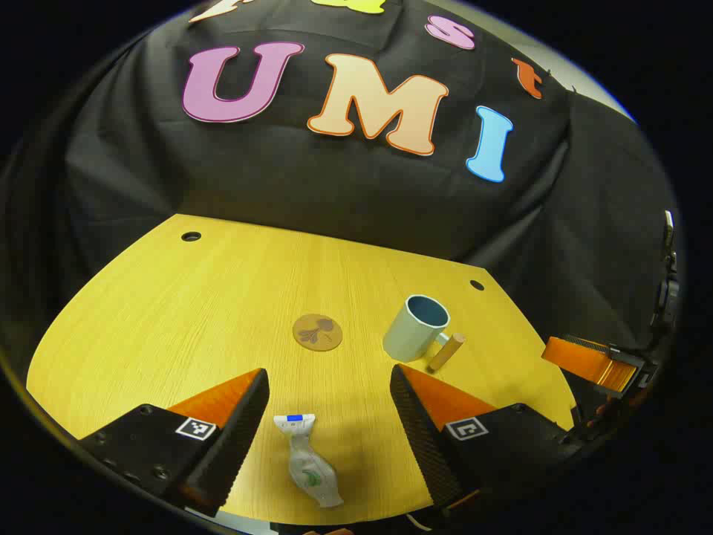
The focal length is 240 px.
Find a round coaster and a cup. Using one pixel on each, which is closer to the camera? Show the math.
Round coaster: at (317, 331), depth ≈ 36.0 cm
Cup: at (416, 328), depth ≈ 29.6 cm
Depths: 29.6 < 36.0
Answer: cup
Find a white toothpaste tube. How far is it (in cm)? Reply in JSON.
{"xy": [290, 424], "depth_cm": 21.5}
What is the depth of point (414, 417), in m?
0.089
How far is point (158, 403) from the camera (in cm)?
18.5
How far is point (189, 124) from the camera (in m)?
0.426
